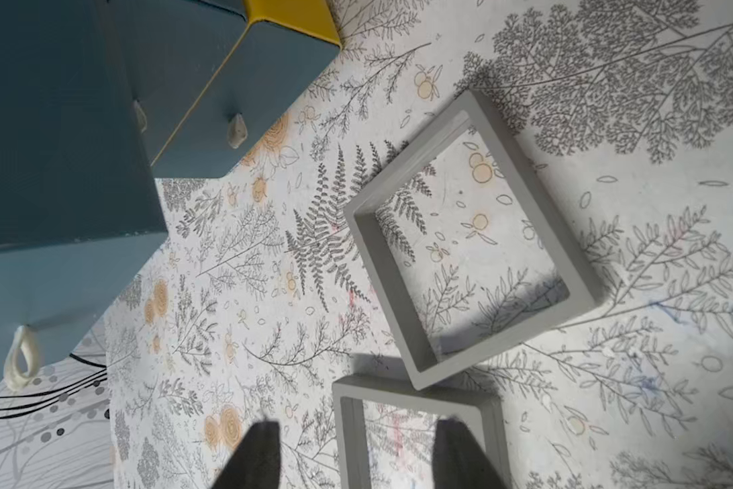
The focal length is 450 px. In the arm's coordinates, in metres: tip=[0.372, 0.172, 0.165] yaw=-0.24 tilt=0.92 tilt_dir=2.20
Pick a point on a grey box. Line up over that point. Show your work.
Grey box: at (471, 111)
Where the gripper would land: (598, 331)
Error right in the image ~ -0.047 m
Error up in the image ~ 0.096 m
Image right, in the arm's axes = (cos(yaw), sin(yaw)) = (cos(-0.24), sin(-0.24)) = (0.971, -0.238)
Image up, in the arm's axes = (-sin(yaw), cos(yaw)) = (0.238, 0.971)
Move = error right * image right + error up * image up = -0.047 * (0.971, -0.238) + 0.096 * (0.238, 0.971) = (-0.023, 0.104) m
Goal = tip + move = (0.372, 0.172) + (-0.023, 0.104) = (0.349, 0.276) m
Distance to move = sqrt((-0.023)**2 + 0.104**2) = 0.107 m
Lined up before the move (within 0.02 m)? 0.107 >= 0.02, so no
